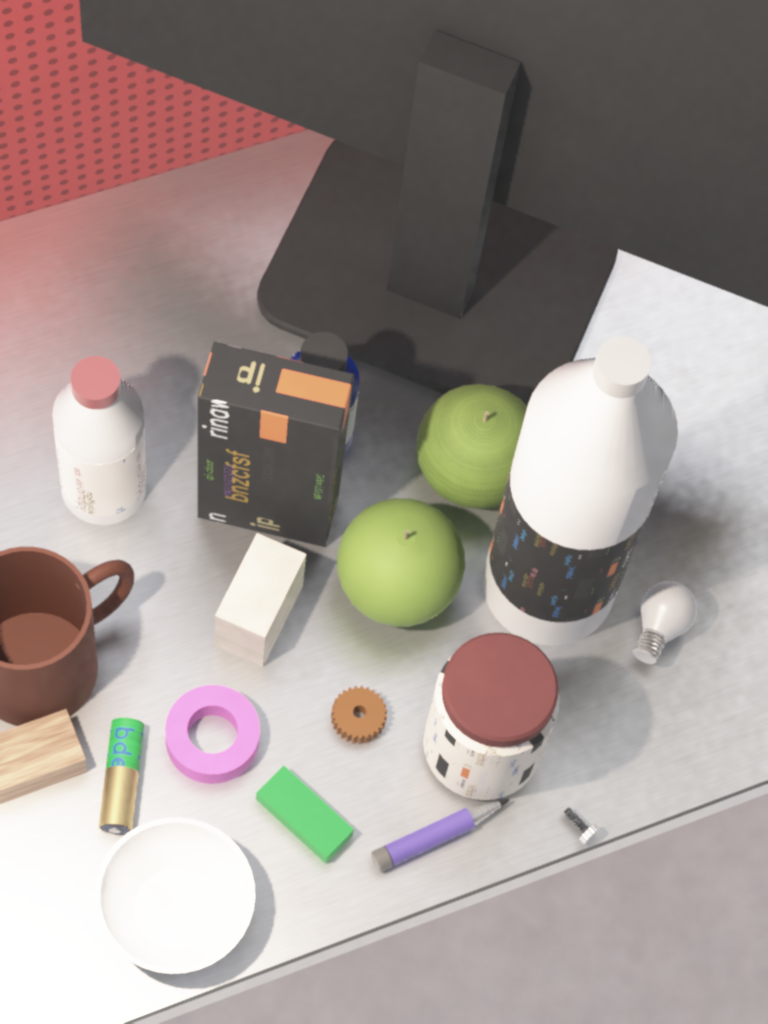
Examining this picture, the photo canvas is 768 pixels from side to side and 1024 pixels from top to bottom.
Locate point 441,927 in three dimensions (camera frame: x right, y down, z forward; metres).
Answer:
(0.051, 0.370, 2.172)

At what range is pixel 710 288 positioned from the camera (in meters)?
1.71

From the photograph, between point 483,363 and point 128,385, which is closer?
point 128,385

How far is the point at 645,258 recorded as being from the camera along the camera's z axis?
5.158 feet

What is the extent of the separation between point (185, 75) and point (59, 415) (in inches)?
10.03

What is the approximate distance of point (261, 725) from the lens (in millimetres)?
1554

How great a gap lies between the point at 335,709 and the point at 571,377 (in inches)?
11.90

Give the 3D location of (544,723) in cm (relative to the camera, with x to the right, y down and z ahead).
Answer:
(9.6, 12.6, 145.2)

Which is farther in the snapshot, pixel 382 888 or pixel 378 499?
pixel 378 499

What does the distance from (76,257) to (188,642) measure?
297 millimetres

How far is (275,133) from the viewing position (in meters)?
1.93

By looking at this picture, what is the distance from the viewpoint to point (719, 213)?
4.913 ft

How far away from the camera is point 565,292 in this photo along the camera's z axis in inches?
66.61

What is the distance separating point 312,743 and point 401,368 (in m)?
0.27

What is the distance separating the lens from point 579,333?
66.11 inches

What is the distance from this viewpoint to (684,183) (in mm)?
1485

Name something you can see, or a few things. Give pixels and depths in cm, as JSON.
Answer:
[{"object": "bulb", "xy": [664, 618], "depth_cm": 157.1}, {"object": "jar", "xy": [491, 716], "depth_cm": 144.9}]

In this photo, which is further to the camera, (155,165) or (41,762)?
(155,165)
